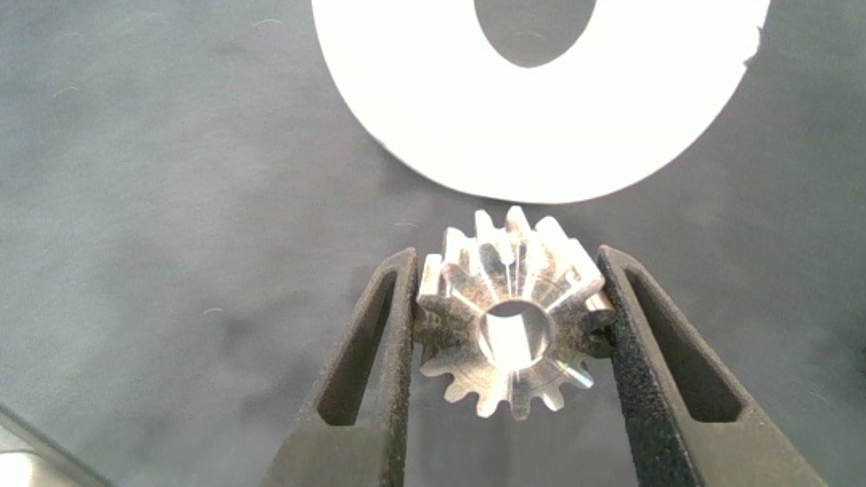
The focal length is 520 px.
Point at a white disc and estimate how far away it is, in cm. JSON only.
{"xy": [548, 134], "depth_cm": 17.7}
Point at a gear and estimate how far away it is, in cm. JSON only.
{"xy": [511, 299], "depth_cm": 10.9}
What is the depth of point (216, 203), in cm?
20.0
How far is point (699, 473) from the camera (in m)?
0.068
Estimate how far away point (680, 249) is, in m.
0.193
